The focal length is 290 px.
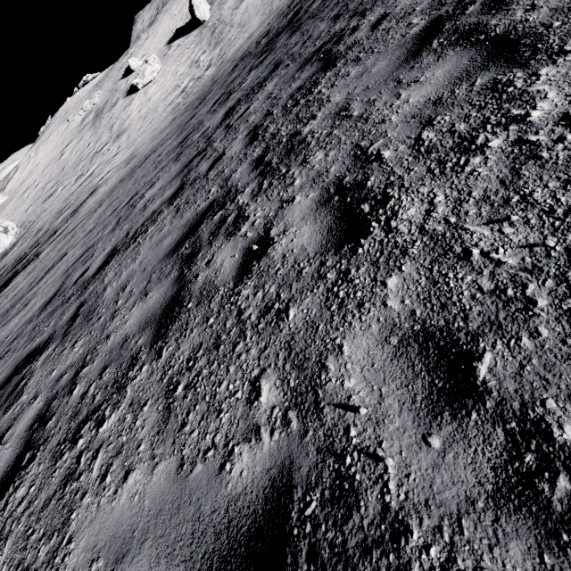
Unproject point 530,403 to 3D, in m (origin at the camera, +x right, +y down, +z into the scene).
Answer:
(0.94, 0.45, 1.09)

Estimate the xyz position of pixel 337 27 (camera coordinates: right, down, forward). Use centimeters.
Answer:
(134, -663, 733)

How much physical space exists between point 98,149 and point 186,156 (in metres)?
26.3

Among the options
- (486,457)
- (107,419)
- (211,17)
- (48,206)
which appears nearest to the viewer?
(486,457)

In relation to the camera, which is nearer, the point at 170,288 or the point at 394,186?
the point at 394,186

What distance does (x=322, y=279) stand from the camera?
212cm

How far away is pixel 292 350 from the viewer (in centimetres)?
188

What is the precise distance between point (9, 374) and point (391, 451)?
664cm

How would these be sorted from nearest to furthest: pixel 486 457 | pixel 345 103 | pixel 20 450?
1. pixel 486 457
2. pixel 20 450
3. pixel 345 103

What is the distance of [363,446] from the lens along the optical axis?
4.31ft

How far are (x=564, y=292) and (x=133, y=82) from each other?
128 feet

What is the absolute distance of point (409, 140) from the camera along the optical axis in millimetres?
2578

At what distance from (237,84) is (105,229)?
794cm

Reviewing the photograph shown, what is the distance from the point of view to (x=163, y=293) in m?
3.51

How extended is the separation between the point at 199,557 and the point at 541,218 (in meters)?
2.45

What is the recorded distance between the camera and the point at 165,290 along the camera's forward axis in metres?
3.54

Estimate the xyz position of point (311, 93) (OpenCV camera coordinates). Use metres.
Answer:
(0.48, -3.49, 5.18)

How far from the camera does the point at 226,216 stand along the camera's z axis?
3.93m

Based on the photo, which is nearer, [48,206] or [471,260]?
[471,260]

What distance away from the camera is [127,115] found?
29.0 meters

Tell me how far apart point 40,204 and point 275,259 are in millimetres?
32823

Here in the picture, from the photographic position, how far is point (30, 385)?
4.10 metres

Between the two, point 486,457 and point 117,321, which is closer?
point 486,457
